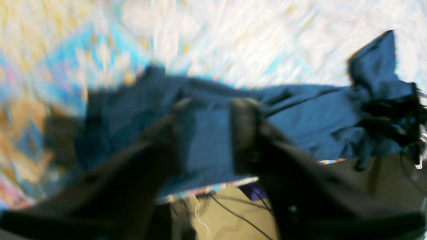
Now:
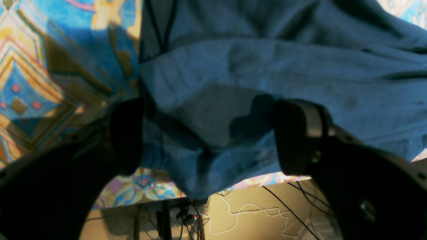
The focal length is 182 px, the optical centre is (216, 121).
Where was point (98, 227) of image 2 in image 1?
out of view
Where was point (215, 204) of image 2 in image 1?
out of view
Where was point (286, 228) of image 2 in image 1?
out of view
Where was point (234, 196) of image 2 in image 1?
out of view
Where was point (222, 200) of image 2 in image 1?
out of view
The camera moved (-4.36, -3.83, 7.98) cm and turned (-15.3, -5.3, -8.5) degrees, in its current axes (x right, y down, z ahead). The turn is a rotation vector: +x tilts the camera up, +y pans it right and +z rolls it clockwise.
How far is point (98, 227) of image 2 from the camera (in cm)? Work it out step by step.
Match in image 1: out of view, so can't triangulate
Depth by eye ≈ 103.2 cm
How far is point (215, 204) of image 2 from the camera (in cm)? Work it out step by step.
Match in image 1: out of view, so can't triangulate
Depth by eye ≈ 125.4 cm
